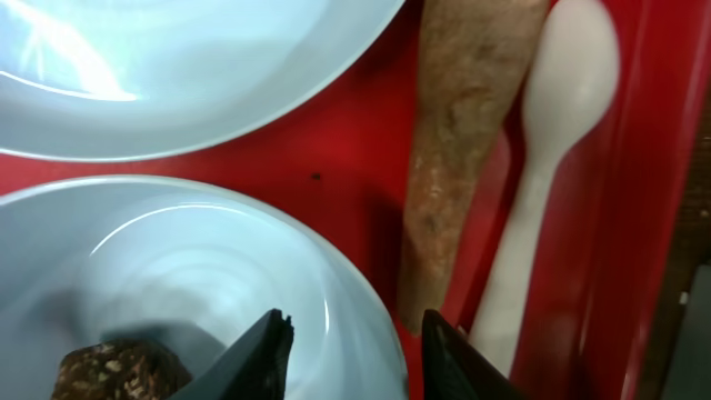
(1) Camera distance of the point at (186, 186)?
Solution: 105 millimetres
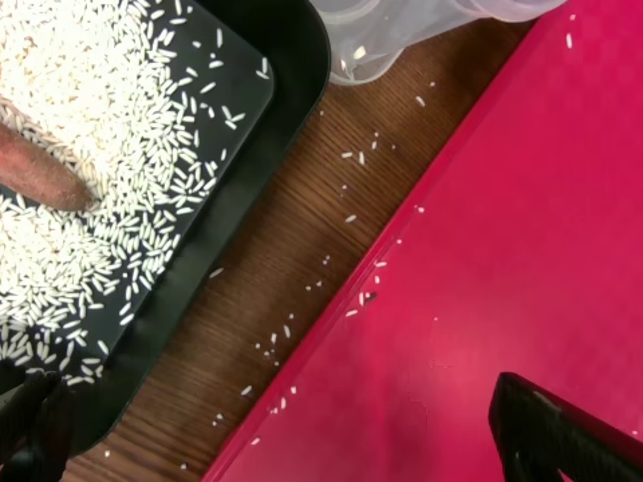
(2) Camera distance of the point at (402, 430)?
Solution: 238 millimetres
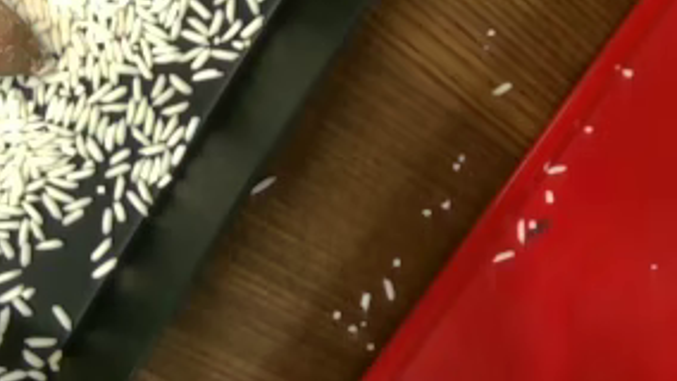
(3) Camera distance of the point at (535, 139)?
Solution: 213 millimetres
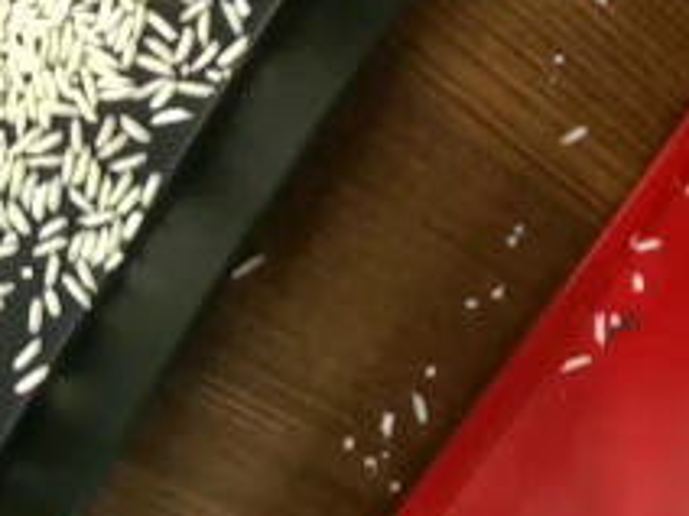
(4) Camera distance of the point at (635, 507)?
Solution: 225 millimetres
